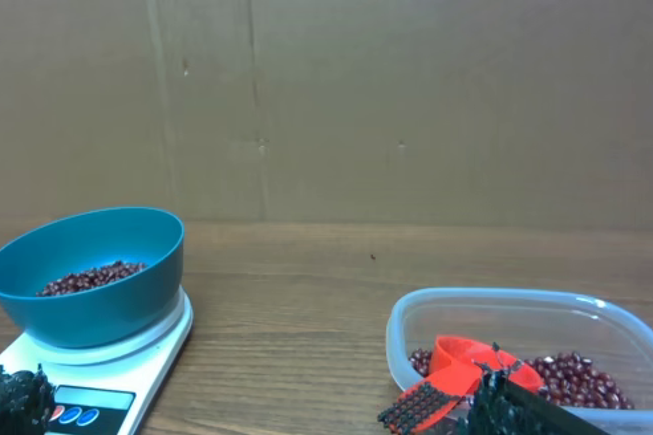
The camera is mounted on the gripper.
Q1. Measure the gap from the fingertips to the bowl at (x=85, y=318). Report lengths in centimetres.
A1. About 26.0 cm.

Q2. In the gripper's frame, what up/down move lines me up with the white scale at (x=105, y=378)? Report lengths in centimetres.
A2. Down: 17.1 cm.

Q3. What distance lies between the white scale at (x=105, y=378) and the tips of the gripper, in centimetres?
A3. About 28.5 cm.

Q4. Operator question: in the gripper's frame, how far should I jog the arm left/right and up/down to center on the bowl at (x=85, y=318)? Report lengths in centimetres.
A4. Left: 13.4 cm / down: 11.6 cm.

